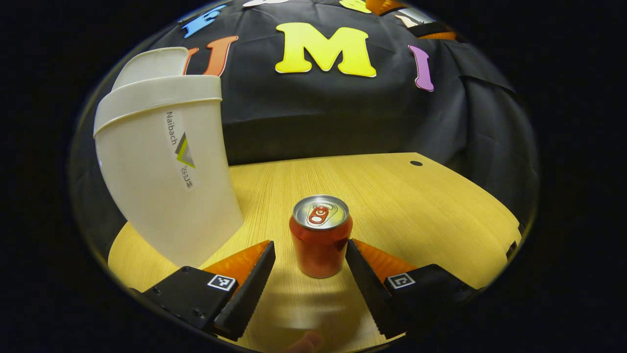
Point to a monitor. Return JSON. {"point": null}
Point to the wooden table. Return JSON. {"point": [401, 196]}
